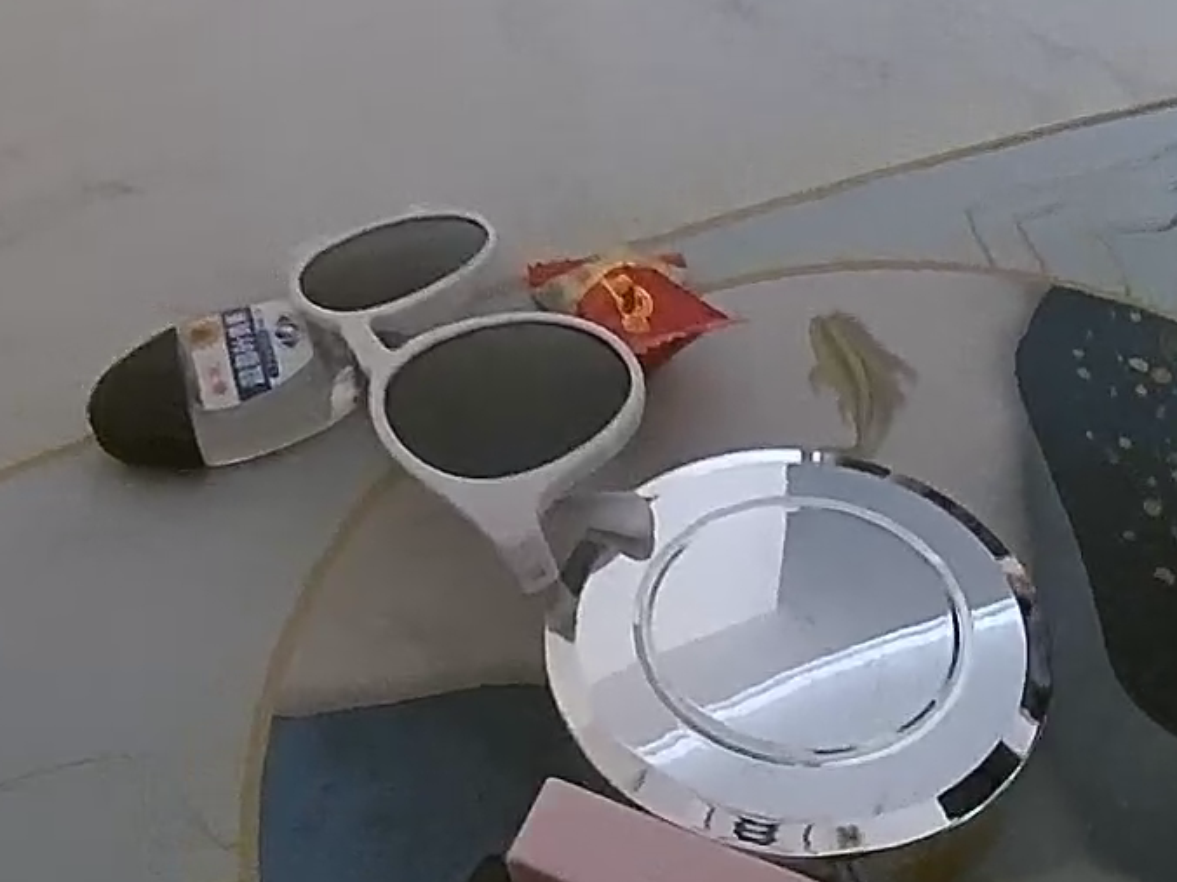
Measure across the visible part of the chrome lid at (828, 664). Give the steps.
True span ≈ 6.9 cm
Opposite edges: (587, 578), (1032, 738)
Span in the image = √((1032 − 587)² + (738 − 578)²) = 473 px
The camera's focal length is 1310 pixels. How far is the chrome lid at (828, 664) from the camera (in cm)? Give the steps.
Distance = focal length × true span / span in the image = 1310 × 6.9 / 473 = 19.1 cm
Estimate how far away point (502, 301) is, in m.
0.27
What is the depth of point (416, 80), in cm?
33.6
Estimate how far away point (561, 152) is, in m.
0.31
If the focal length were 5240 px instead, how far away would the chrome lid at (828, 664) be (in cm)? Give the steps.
Distance = focal length × true span / span in the image = 5240 × 6.9 / 473 = 76.4 cm
